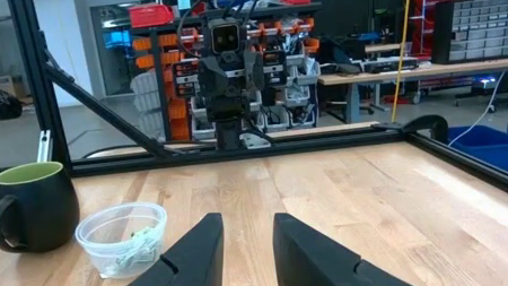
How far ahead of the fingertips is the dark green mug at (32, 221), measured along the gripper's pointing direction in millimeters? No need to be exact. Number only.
297
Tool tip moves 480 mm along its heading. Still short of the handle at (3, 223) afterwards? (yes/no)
No
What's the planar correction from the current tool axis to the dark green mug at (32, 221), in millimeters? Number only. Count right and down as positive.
(-231, 166)
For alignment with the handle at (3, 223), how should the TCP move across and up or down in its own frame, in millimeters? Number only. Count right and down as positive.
(-253, 157)
